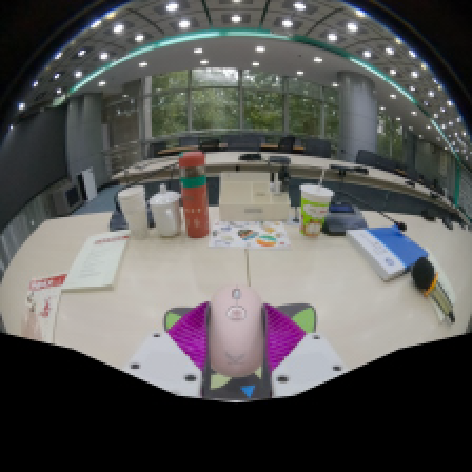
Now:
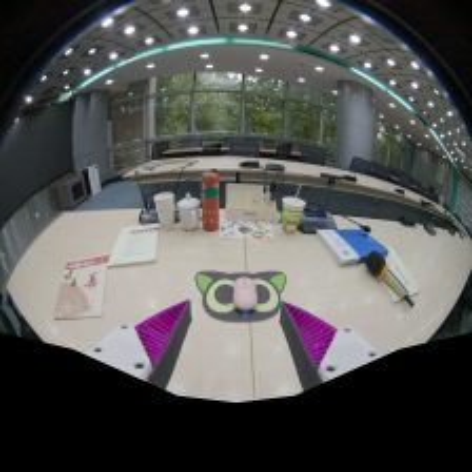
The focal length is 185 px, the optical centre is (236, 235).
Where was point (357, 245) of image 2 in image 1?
[398, 250]
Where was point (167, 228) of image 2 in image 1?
[138, 236]
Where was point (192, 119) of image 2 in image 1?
[190, 118]
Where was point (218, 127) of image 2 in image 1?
[216, 126]
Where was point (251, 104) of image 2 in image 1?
[250, 102]
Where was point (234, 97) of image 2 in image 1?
[232, 96]
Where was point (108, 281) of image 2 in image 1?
[61, 311]
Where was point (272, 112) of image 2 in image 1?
[272, 110]
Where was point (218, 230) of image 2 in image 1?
[207, 236]
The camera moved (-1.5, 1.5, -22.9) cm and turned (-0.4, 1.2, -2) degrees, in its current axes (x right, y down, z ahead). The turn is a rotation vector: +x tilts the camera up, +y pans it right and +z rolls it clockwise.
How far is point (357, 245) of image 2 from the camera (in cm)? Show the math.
In image 1: (398, 250)
Lens distortion: too large to triangulate
Depth by eye ≈ 61.8 cm
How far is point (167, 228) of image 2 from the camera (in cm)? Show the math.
In image 1: (138, 236)
Lens distortion: too large to triangulate
Depth by eye ≈ 70.6 cm
